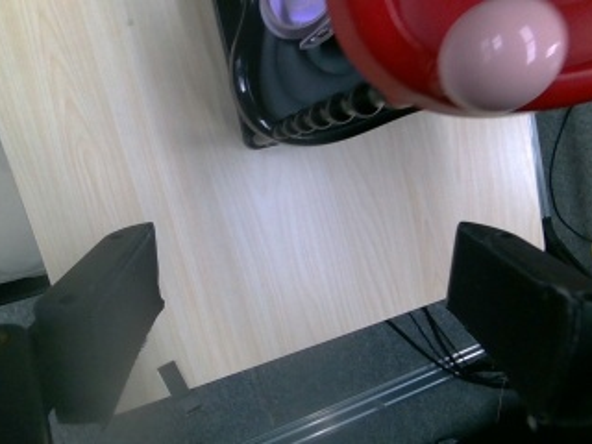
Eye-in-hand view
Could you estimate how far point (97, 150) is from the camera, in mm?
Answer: approx. 393 millimetres
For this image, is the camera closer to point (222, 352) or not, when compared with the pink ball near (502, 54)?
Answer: no
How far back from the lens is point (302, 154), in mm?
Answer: approx. 452 millimetres
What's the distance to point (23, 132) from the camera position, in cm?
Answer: approx. 37.2 centimetres
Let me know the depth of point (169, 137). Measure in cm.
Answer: approx. 41.0 centimetres
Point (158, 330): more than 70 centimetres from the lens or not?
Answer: no
